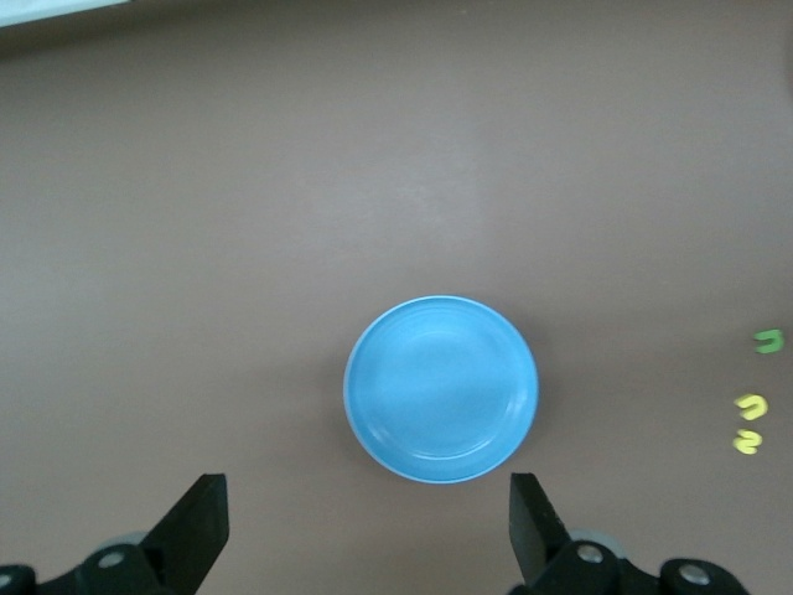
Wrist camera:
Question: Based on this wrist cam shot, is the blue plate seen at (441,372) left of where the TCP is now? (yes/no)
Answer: No

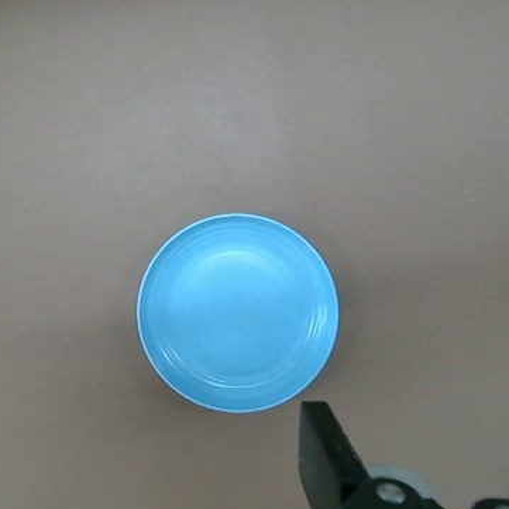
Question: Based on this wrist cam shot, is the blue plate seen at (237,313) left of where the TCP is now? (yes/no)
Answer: No

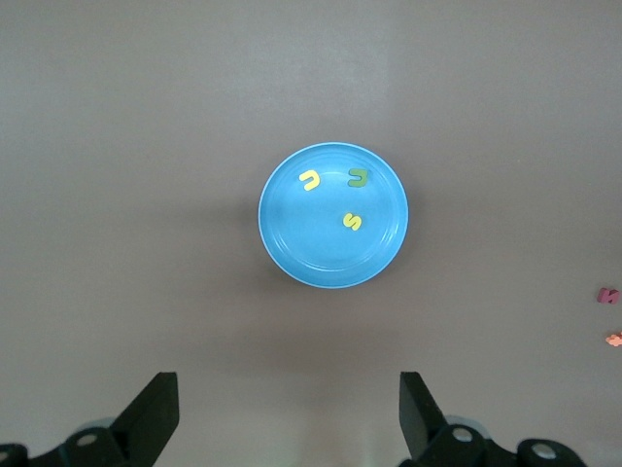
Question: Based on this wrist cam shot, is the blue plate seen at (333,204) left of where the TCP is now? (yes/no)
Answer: No

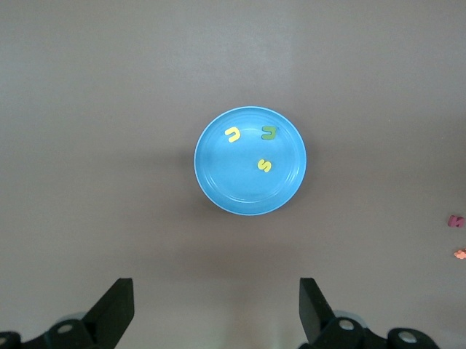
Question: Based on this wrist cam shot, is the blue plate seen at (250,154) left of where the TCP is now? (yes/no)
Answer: No

